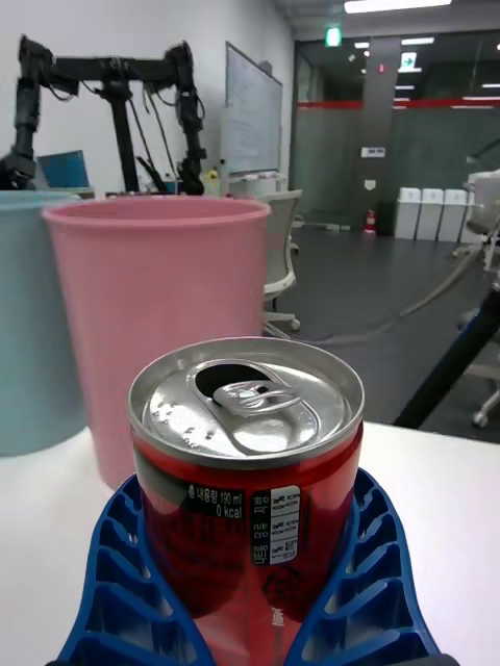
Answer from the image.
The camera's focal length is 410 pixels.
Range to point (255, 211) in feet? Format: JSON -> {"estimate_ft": 1.0}
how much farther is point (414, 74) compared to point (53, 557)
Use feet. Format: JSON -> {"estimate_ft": 17.5}
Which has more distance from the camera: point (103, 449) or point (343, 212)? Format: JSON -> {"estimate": "point (343, 212)"}
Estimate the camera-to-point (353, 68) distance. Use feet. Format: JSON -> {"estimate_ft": 19.7}
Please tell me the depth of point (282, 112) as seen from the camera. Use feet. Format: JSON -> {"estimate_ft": 19.6}
